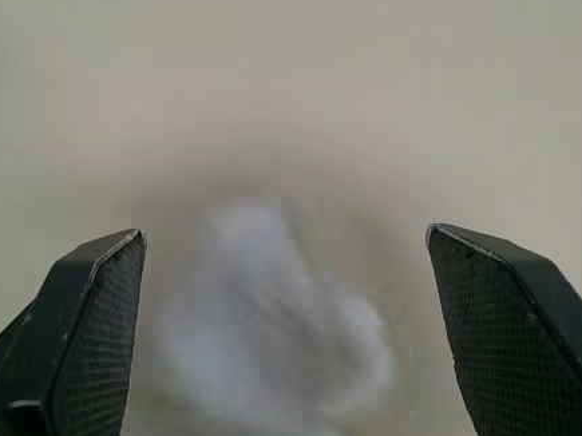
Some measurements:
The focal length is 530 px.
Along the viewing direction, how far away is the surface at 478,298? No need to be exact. The depth is 8 centimetres.
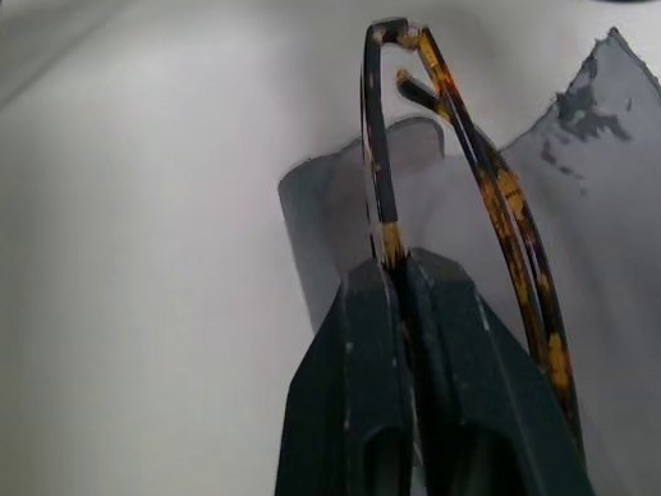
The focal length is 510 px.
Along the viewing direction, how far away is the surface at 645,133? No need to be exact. The depth is 16 centimetres.
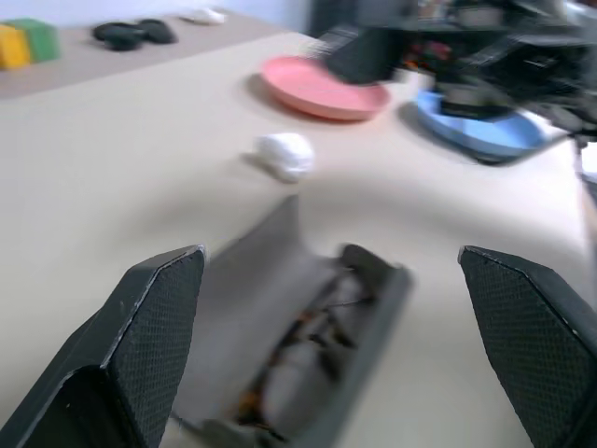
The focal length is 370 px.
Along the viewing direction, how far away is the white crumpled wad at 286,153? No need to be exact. The depth is 34 centimetres.
